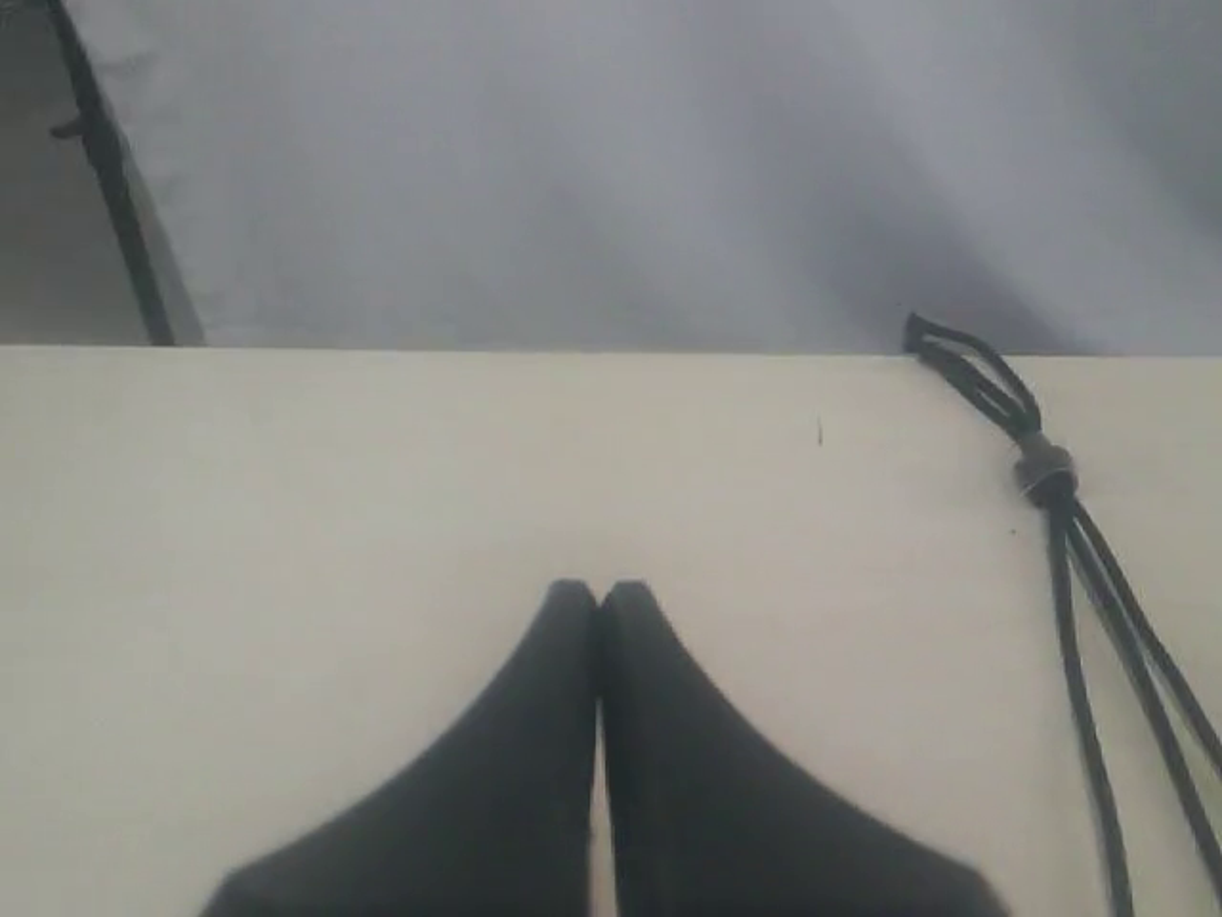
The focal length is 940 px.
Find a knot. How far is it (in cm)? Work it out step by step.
Location: (1045, 476)
Endpoints: (1016, 479), (1070, 456)
Apparent size = √((1070 − 1016)² + (479 − 456)²) = 59 px
Real size ≈ 3.2 cm
Depth = focal length × real size / apparent size = 940 × 3.2 / 59 = 51.0 cm
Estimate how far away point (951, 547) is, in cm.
50.7
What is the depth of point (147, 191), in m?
0.84
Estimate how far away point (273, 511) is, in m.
0.50
